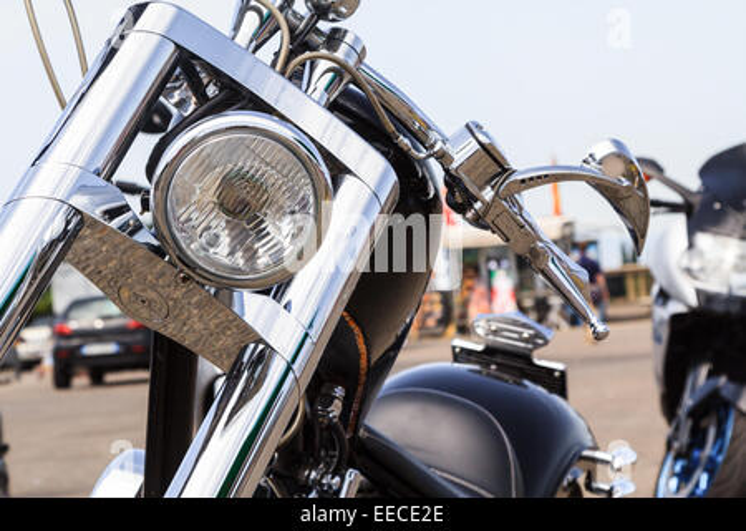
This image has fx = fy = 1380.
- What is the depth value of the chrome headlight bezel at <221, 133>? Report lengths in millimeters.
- It's roughly 1399 millimeters from the lens.
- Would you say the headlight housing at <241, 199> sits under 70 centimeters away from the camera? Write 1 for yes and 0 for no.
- 0
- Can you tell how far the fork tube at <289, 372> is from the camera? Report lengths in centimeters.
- About 143 centimeters.
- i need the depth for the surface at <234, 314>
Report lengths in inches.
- Looks like 57 inches.
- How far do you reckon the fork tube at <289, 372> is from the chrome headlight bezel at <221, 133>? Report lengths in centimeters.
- roughly 26 centimeters
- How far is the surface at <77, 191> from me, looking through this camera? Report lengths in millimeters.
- That's 1384 millimeters.
